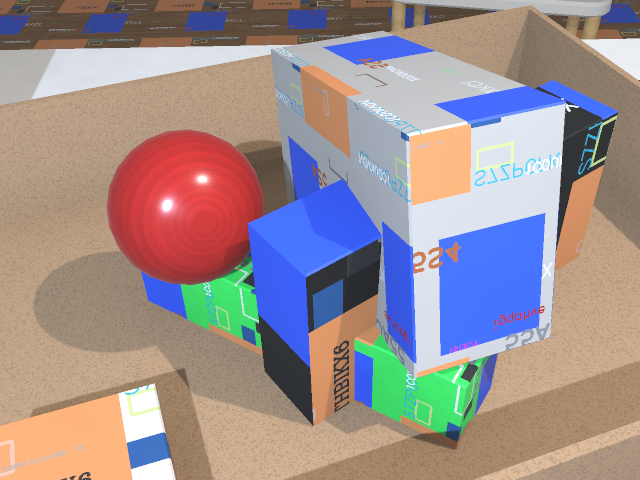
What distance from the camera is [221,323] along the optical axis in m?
0.37

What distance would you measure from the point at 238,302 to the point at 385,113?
0.412ft

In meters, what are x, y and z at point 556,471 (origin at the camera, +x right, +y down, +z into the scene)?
(0.075, 0.073, 0.236)

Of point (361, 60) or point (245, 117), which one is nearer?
point (361, 60)

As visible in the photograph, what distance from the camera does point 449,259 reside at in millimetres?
271

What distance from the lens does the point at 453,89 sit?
285 mm

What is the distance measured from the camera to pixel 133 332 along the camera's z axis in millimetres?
377

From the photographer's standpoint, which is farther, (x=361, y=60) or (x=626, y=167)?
(x=626, y=167)

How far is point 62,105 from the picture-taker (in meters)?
0.42

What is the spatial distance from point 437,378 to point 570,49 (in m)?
0.26

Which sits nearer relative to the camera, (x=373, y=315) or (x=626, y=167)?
(x=373, y=315)

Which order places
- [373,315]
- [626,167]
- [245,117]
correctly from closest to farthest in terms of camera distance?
1. [373,315]
2. [626,167]
3. [245,117]

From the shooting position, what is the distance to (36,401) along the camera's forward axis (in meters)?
0.35

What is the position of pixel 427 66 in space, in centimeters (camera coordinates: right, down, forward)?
(4.6, -7.4, 31.9)

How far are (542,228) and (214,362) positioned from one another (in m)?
0.17

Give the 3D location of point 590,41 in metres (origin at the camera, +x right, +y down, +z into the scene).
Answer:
(0.223, -0.164, 0.614)

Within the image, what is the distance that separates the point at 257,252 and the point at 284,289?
0.02 meters

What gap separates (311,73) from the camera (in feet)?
1.07

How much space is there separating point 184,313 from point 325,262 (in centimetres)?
12.9

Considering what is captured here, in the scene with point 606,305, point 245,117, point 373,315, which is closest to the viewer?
point 373,315

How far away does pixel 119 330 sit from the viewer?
1.242 feet

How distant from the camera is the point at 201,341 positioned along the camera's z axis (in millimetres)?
372

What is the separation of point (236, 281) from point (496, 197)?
13.0 centimetres
